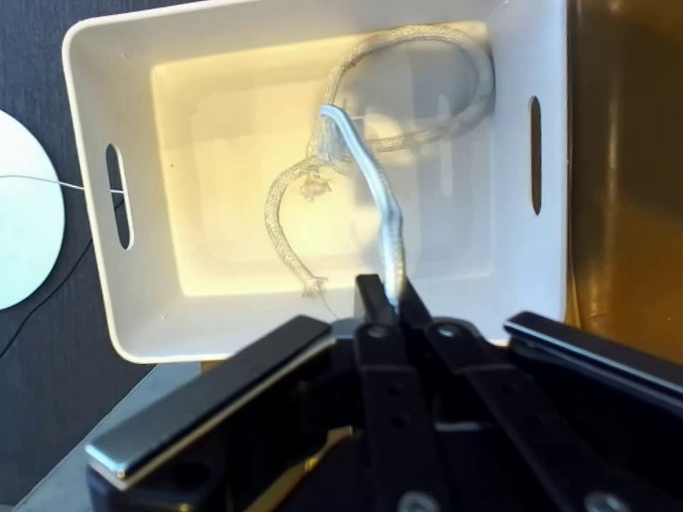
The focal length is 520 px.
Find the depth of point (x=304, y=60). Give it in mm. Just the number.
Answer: 543
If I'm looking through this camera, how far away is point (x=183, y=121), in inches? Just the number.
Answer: 22.0
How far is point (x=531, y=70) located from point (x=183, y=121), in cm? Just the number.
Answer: 34.7
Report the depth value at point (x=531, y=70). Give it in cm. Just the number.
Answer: 44.6
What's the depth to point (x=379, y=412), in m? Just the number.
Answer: 0.092
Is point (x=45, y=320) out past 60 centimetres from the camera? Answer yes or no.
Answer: yes
